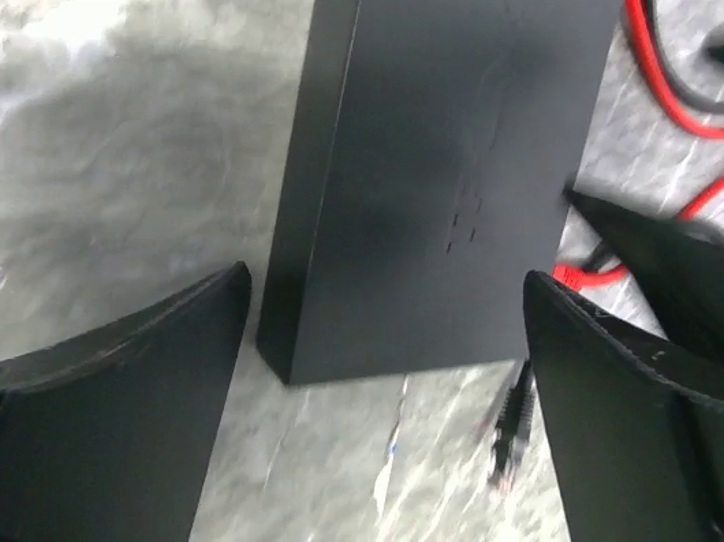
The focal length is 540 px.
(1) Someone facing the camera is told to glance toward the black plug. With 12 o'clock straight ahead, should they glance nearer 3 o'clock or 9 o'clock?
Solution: 9 o'clock
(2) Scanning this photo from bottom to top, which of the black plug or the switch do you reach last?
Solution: the switch
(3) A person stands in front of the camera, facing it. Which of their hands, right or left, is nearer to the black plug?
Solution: left
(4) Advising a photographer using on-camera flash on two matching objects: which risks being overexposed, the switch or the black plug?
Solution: the switch
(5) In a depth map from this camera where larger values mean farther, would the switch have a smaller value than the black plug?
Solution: yes
